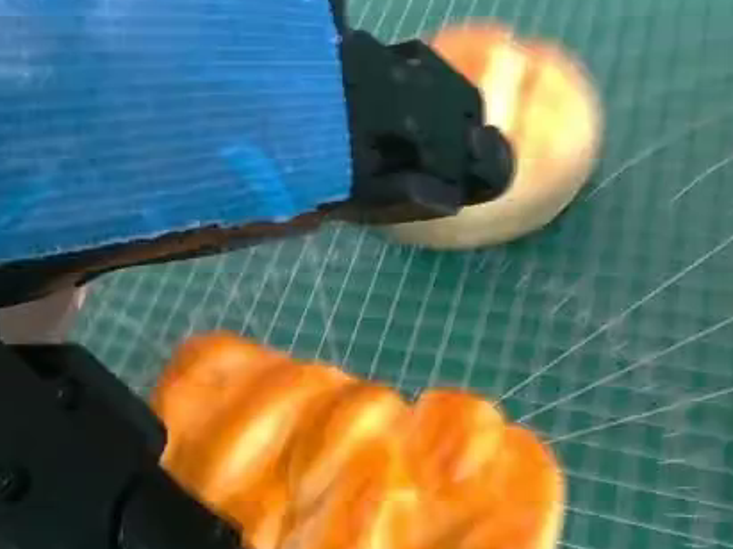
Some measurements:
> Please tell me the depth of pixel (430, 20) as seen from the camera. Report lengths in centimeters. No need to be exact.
31
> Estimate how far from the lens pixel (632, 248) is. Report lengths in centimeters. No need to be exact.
22
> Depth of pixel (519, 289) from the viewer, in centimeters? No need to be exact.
22
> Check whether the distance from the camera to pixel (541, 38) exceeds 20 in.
No
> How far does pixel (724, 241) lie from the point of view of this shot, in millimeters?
219
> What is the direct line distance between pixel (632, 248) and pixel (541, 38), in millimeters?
108
